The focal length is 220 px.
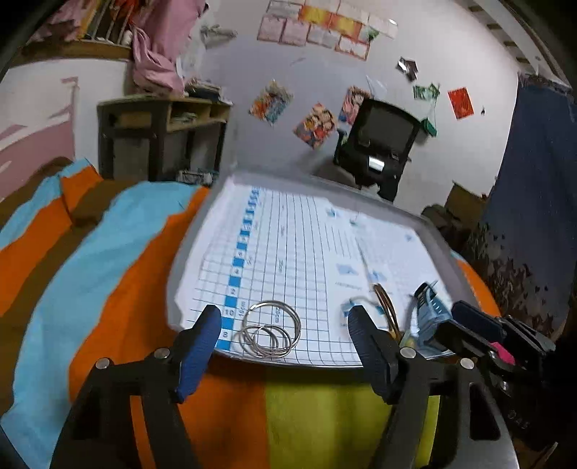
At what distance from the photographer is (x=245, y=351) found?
149 millimetres

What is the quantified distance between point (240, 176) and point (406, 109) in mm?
2133

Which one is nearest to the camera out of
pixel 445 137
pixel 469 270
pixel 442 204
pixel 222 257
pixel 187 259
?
pixel 187 259

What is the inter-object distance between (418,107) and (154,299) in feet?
7.892

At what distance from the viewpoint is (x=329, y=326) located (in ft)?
0.587

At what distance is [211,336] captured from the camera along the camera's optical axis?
9.5cm

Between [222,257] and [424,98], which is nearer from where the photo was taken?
[222,257]

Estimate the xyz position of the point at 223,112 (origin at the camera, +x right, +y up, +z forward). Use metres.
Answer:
(-0.475, 1.066, 1.424)

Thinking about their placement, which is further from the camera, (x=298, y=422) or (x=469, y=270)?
(x=469, y=270)

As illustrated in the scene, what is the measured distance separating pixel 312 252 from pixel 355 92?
198.2 cm

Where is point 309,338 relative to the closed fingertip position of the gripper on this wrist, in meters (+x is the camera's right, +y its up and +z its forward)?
(0.020, -0.035, 0.037)

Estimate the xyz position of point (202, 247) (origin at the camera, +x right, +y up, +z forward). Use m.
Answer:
(-0.073, 0.003, 0.188)

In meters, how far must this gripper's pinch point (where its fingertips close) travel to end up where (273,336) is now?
0.045

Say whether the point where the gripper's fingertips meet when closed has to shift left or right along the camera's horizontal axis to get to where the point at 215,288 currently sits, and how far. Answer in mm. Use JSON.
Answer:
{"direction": "left", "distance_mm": 57}

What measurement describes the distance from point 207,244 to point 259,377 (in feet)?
0.405

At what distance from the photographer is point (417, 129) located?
1.136 meters

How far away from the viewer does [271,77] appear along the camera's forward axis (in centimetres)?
145.8

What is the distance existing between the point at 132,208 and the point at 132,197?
2.25 inches

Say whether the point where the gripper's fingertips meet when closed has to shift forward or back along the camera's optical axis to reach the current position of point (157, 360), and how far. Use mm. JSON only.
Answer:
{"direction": "back", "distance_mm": 63}

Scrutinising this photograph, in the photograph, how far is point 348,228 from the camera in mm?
294

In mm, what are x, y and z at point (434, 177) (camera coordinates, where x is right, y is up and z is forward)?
(1613, 797, 1917)

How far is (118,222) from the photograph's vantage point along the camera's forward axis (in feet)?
1.019

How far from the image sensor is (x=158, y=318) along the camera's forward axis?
0.513 ft

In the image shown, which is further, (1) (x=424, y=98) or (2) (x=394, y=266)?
(1) (x=424, y=98)

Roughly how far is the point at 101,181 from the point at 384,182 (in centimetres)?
160.8

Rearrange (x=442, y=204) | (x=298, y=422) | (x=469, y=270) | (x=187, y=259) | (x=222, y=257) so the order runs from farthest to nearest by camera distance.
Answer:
(x=442, y=204), (x=469, y=270), (x=222, y=257), (x=187, y=259), (x=298, y=422)

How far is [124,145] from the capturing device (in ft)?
2.557
